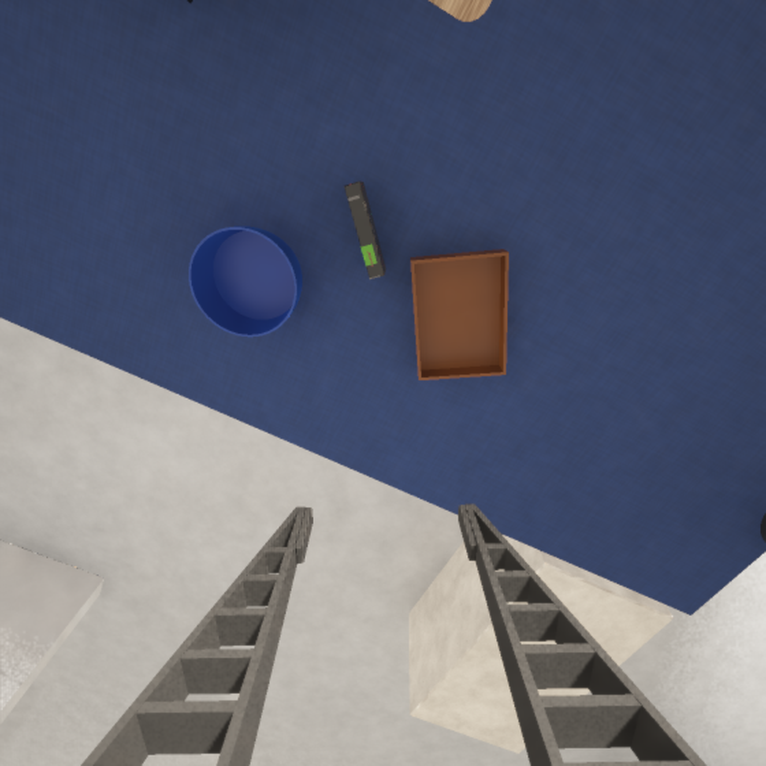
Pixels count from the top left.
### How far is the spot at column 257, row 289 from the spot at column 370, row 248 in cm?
about 10.6 centimetres

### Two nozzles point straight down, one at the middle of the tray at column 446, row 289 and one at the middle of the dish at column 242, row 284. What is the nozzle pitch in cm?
about 16.8 centimetres

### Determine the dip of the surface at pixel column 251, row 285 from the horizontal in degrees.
about 0 deg

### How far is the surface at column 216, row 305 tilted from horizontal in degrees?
about 83 deg

